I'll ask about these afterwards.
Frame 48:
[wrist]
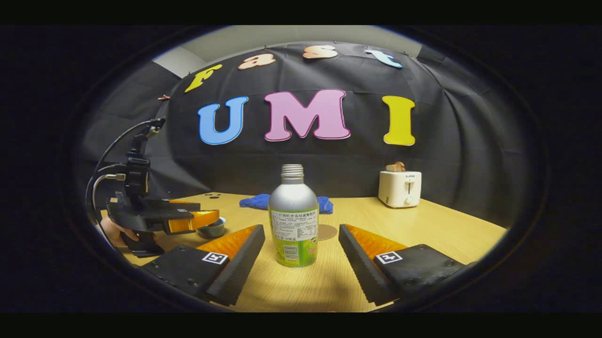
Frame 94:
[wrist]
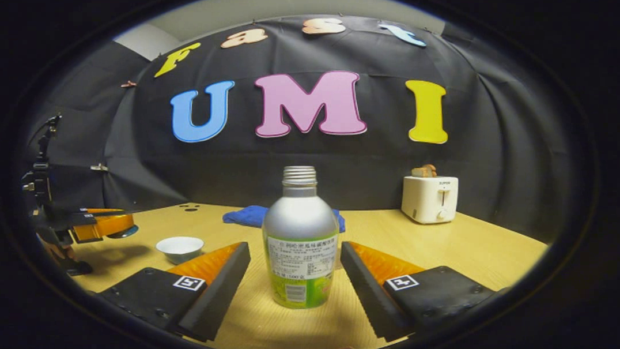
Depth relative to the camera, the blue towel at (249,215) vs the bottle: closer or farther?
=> farther
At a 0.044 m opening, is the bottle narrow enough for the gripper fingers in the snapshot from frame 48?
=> No
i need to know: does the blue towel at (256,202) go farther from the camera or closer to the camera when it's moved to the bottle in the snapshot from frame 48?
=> closer
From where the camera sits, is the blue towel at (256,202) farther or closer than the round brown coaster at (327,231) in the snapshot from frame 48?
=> farther
